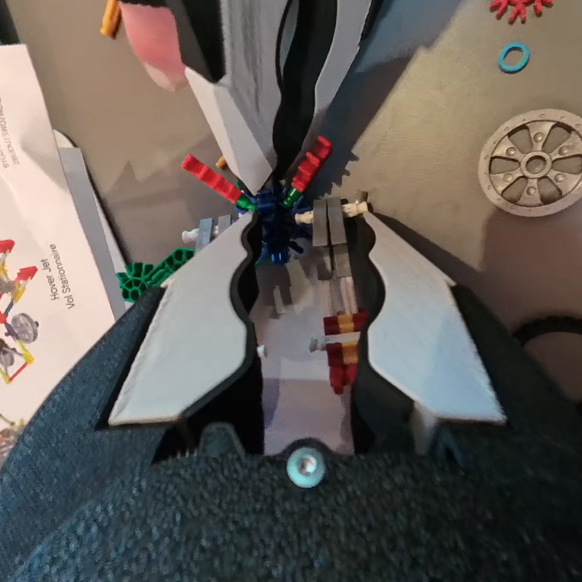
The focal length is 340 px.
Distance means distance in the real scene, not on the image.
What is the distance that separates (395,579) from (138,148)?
22.2 centimetres

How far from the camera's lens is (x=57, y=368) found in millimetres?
120

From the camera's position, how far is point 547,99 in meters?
0.109

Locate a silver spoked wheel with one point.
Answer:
(539, 162)

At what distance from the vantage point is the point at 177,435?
2.62 inches

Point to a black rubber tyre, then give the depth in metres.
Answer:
(578, 368), 0.136 metres

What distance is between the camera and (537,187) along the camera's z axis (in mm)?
117

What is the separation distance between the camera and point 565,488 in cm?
5.4

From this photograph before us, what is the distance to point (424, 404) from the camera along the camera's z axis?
0.065 m

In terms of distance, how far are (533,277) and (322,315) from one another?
0.099m

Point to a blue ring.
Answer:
(513, 57)

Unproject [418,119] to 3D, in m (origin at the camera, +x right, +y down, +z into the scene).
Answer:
(0.054, -0.073, 0.130)

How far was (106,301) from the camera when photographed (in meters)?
0.120

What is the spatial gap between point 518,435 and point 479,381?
0.011 metres

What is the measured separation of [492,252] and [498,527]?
0.115 meters

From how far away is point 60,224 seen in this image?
0.112 m

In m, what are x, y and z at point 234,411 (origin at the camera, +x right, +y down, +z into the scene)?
(-0.011, 0.024, 0.075)

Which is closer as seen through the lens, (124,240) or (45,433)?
(45,433)

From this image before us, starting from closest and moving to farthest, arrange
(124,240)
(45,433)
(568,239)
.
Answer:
(45,433) < (568,239) < (124,240)
